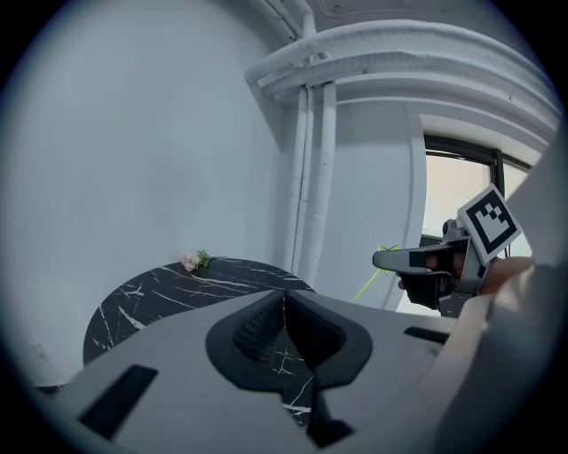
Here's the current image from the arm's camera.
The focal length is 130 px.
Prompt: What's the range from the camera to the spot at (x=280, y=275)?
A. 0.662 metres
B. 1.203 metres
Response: A. 0.662 metres

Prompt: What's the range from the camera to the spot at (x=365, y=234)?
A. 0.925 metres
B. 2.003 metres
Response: A. 0.925 metres

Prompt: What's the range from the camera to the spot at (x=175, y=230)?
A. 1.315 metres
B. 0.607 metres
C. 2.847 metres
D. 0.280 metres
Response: B. 0.607 metres

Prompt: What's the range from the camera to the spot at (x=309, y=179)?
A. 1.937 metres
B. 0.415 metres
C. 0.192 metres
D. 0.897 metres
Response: D. 0.897 metres

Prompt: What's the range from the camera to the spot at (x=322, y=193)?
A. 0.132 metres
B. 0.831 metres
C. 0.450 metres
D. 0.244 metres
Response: B. 0.831 metres

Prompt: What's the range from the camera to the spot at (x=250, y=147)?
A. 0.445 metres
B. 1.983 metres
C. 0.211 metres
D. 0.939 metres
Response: D. 0.939 metres

